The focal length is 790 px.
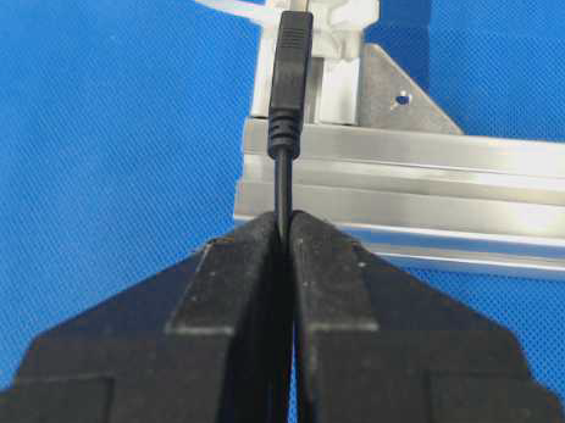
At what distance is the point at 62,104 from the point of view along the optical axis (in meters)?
0.25

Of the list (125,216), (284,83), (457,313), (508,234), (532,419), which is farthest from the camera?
(125,216)

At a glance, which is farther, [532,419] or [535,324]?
[535,324]

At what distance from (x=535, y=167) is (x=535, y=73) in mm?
55

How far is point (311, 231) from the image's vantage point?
0.441 ft

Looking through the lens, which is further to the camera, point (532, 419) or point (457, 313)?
point (457, 313)

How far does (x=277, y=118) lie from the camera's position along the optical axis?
0.17 metres

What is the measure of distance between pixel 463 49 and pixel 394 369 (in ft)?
0.65

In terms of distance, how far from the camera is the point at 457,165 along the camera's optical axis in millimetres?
211

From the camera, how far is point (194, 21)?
0.863 ft

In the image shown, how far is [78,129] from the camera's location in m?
0.25

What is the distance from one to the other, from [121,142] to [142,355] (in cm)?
17.6

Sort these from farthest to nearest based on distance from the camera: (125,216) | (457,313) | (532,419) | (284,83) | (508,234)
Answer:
1. (125,216)
2. (508,234)
3. (284,83)
4. (457,313)
5. (532,419)

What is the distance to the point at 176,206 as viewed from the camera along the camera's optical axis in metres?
0.24

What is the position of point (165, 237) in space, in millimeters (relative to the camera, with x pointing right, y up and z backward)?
(-34, -7, -232)

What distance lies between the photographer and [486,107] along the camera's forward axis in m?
0.25

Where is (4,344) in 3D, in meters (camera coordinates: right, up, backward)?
(-0.077, -0.037, -0.221)

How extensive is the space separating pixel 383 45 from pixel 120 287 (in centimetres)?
11.4

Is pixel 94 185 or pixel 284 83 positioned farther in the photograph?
pixel 94 185

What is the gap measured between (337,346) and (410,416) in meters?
0.01

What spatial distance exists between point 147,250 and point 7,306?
0.137ft

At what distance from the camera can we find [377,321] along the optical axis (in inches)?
3.42

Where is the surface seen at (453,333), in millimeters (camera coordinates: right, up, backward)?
(18, -13, -82)
